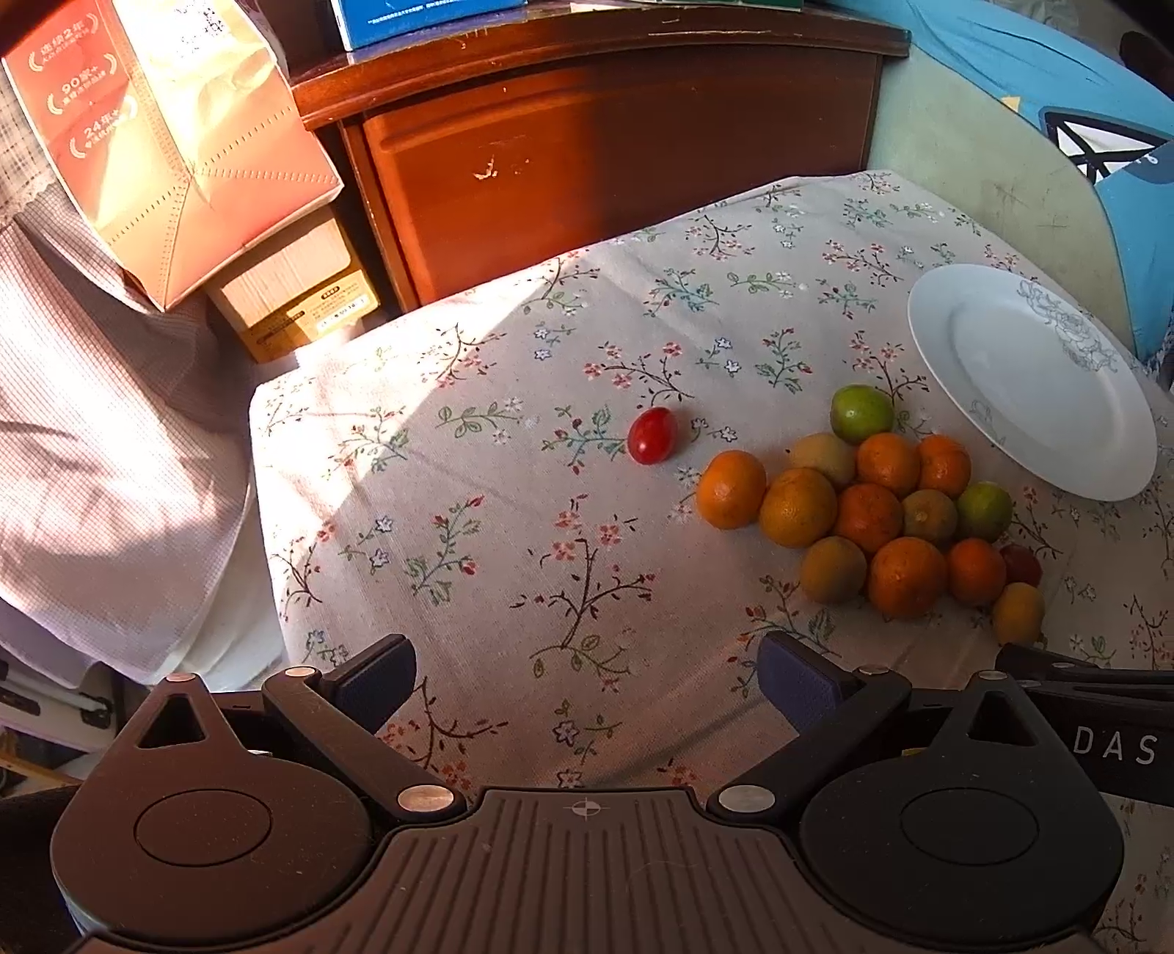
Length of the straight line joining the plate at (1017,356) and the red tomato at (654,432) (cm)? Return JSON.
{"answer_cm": 25.9}

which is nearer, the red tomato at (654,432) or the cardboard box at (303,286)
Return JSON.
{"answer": "red tomato"}

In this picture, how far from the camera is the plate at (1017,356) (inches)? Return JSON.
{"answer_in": 10.4}

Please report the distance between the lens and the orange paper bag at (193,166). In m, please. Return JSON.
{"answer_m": 0.230}

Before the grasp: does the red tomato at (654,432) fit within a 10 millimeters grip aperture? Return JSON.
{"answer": false}

